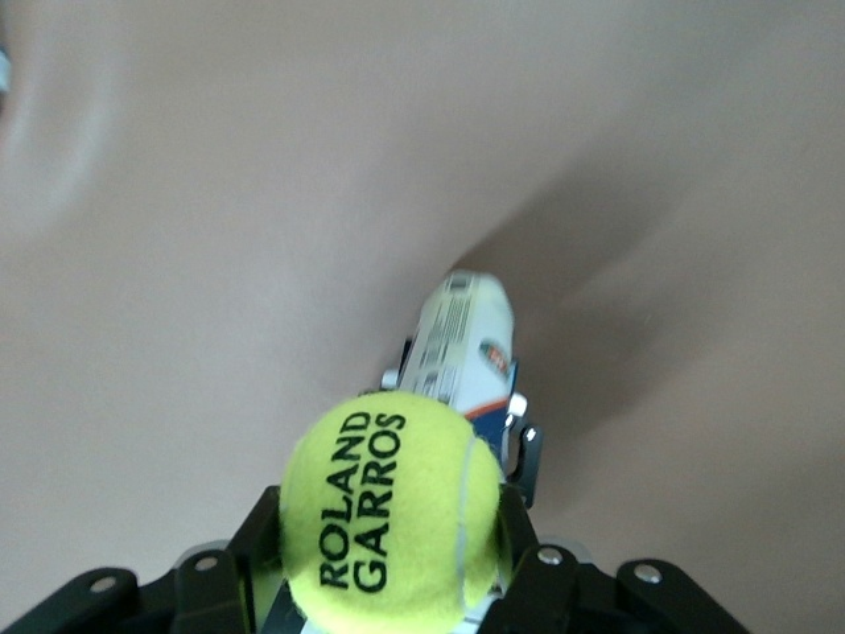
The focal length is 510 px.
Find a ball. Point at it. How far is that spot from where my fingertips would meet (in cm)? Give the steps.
Where the fingertips would meet: at (392, 505), depth ≈ 16.4 cm
Ball: at (388, 495), depth ≈ 12.9 cm
Ahead = object depth - fingertip depth = 12.9 - 16.4 = -3.5 cm
Right of the fingertips ≈ 0.1 cm
Down from the fingertips ≈ -1.5 cm
Total distance = √(ahead² + right² + down²) = √((-3.5)² + 0.1² + (-1.5)²) = 3.8 cm
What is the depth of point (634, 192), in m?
0.37
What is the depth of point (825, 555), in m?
0.51
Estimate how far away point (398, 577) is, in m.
0.12
